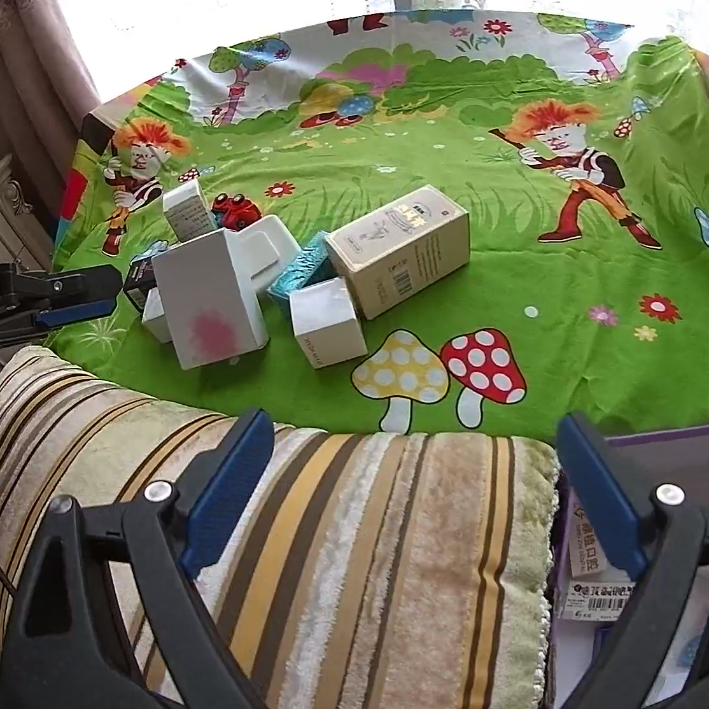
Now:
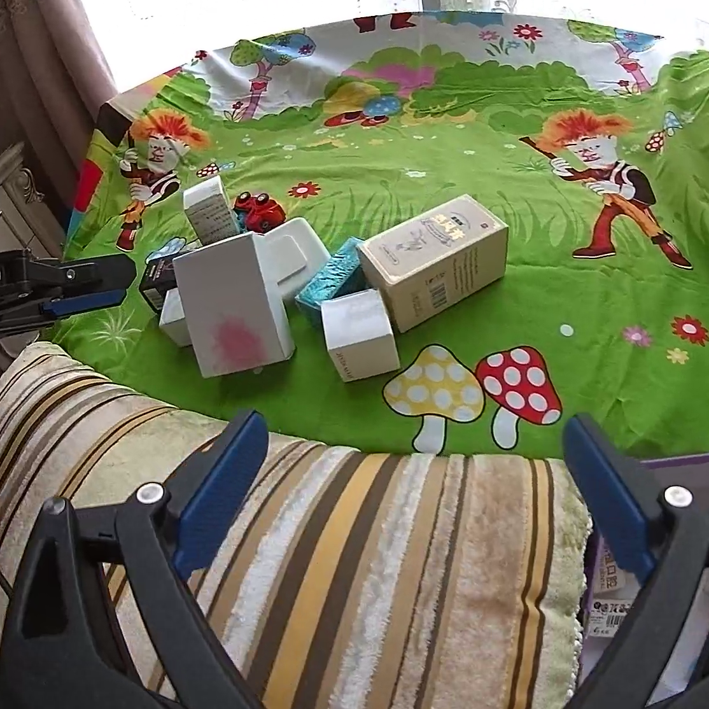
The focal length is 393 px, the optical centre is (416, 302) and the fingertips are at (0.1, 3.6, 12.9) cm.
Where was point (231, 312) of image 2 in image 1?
[207, 306]
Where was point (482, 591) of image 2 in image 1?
[436, 561]
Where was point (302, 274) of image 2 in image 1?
[274, 268]
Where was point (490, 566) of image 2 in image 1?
[444, 536]
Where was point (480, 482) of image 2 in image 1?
[438, 456]
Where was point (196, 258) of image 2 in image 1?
[173, 255]
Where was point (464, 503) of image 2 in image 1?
[421, 475]
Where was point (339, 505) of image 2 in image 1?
[299, 480]
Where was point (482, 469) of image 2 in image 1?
[441, 444]
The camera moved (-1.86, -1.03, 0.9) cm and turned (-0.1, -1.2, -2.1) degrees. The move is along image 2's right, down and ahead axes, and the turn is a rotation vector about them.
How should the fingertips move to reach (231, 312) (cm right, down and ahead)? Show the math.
Match in image 1: (207, 306)
Lens distortion: too large to triangulate
Estimated depth ≈ 24.1 cm
Right of the camera ≈ -12.4 cm
Down from the camera ≈ 0.7 cm
Offset = (right, down, depth) − fingertips = (-12.4, 0.7, 24.1) − (0.1, 3.6, 12.9) = (-12.5, -2.9, 11.2) cm
Between the fingers? no
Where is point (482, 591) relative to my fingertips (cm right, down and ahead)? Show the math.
Match in image 1: (436, 561)
Lens distortion: too large to triangulate
Estimated depth ≈ 11.8 cm
Right of the camera ≈ 2.5 cm
Down from the camera ≈ 11.0 cm
Offset = (right, down, depth) − fingertips = (2.5, 11.0, 11.8) − (0.1, 3.6, 12.9) = (2.4, 7.4, -1.1) cm
Between the fingers? no
